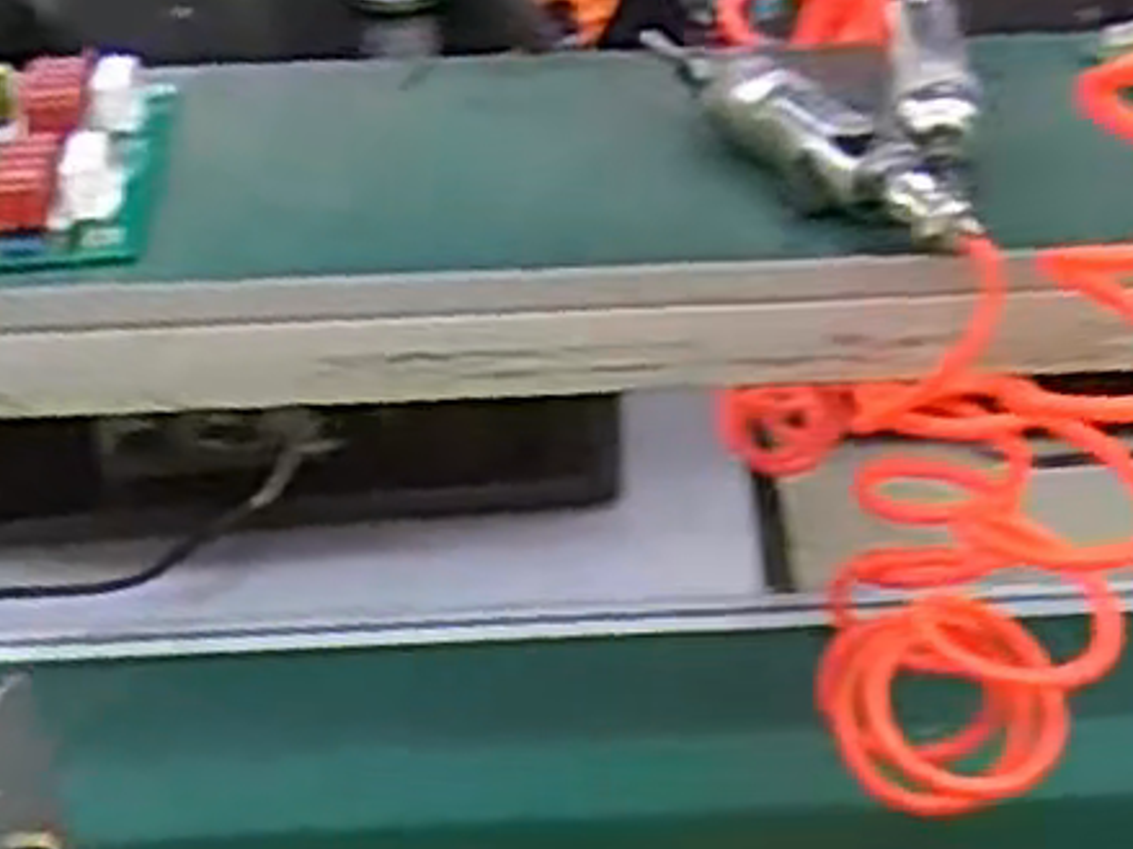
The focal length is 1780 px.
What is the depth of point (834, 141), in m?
0.808
